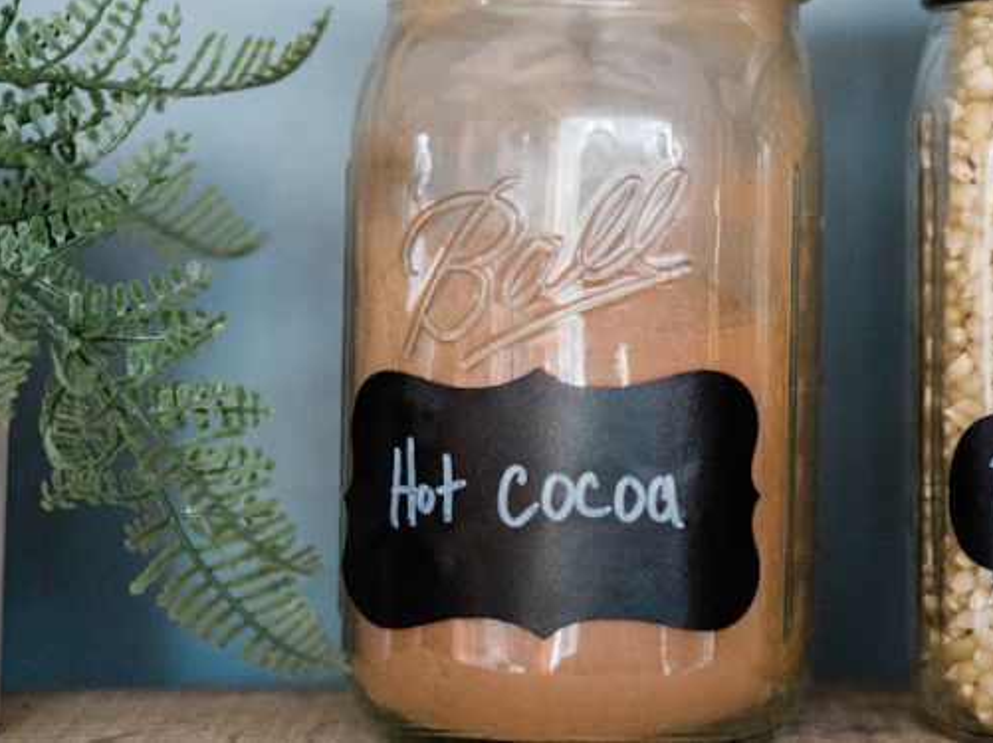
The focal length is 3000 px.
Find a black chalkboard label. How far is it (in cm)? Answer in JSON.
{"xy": [553, 502], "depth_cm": 59.0}
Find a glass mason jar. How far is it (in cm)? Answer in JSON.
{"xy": [581, 302], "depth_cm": 59.2}
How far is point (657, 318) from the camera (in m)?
0.595
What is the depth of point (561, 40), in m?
0.611
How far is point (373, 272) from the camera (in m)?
0.615
